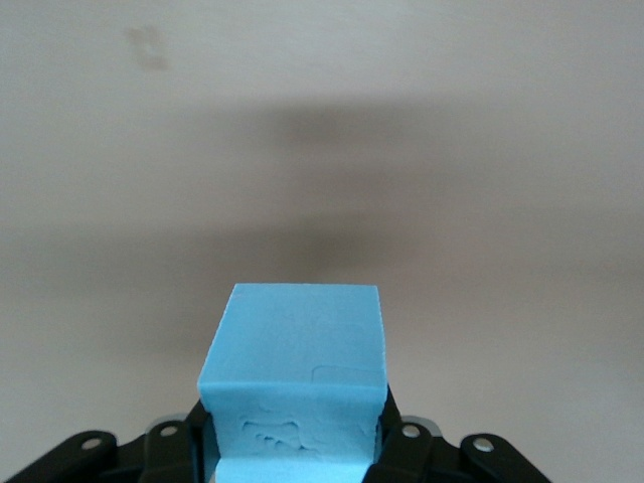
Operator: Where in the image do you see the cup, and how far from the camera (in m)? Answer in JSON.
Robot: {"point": null, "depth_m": null}
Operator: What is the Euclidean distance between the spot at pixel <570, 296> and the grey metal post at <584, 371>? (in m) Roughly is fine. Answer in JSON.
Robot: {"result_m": null}
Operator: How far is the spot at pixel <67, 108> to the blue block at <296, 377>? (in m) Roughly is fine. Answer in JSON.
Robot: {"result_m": 0.29}
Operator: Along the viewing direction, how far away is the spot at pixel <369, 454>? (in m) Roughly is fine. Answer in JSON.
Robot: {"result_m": 0.13}
